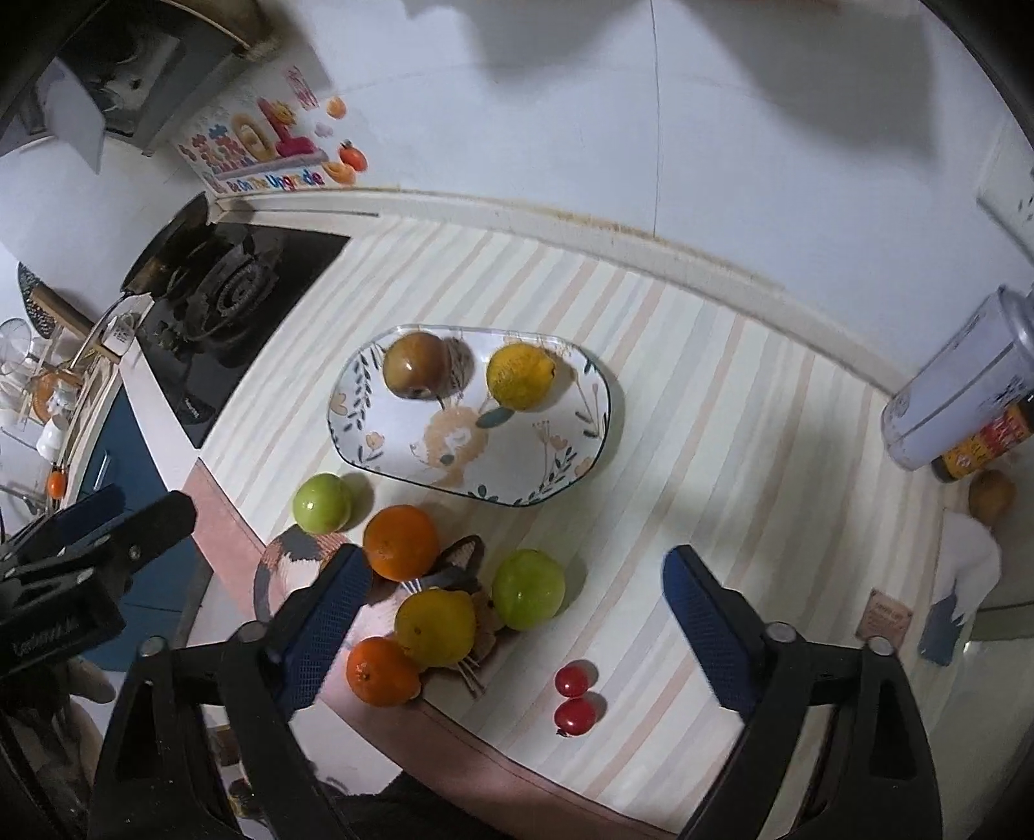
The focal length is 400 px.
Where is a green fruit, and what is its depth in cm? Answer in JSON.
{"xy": [529, 585], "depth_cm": 26.2}
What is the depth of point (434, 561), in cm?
31.2
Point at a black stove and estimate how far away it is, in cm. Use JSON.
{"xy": [238, 284], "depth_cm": 54.7}
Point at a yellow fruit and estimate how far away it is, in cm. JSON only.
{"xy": [436, 625], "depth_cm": 25.6}
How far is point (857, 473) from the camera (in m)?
0.273
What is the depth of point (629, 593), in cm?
28.9
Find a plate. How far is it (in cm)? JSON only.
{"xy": [461, 444], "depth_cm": 35.6}
